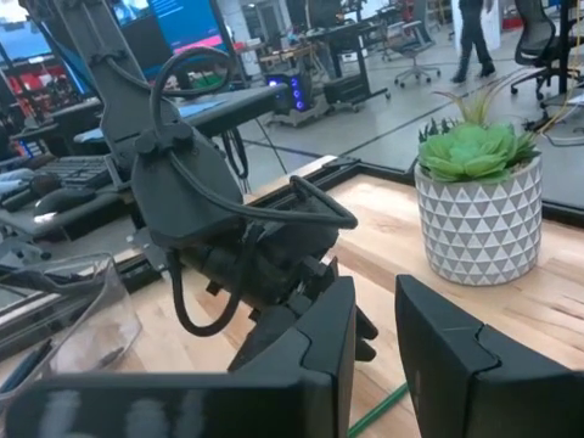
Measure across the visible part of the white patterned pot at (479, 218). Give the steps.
True span ≈ 12.3 cm
Opposite edges: (422, 227), (540, 219)
Span in the image = sqrt((540 - 422)^2 + (227 - 219)^2) = 118 px
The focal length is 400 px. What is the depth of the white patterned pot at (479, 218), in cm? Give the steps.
Depth = focal length * true span / span in the image = 400 * 12.3 / 118 = 41.7 cm
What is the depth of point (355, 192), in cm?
75.2
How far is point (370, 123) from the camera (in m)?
4.37
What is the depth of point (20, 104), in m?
3.42
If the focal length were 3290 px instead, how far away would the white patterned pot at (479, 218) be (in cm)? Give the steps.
Depth = focal length * true span / span in the image = 3290 * 12.3 / 118 = 342.9 cm
